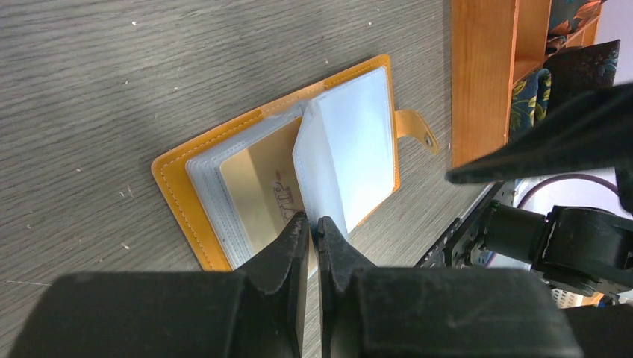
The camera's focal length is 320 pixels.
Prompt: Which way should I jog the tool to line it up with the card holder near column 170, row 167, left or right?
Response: Left for the card holder near column 170, row 167.

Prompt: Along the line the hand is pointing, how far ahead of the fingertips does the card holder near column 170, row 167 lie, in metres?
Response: I'd say 0.006 metres.

